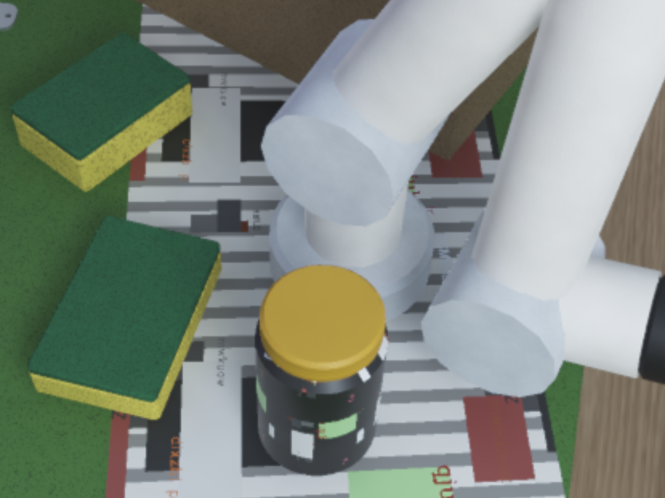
The extra depth of the point at <420, 423> over the jar near <319, 369> is one hundred seven millimetres.
The extra depth of the point at <630, 167> over the sponge near <103, 111> is nine hundred thirty millimetres.
The extra depth of the point at <513, 85> over the point at <414, 284> is one hundred forty millimetres.
The distance from the camera to the point at <20, 199> is six hundred eighty-three millimetres.
In camera coordinates, the point at <497, 116> has a depth of seven hundred forty-two millimetres.
The point at <2, 28> sits seven hundred sixty-nine millimetres from the camera.
A string stretched from the sponge near <103, 111> to the jar near <319, 369> would measure two hundred sixty-nine millimetres.
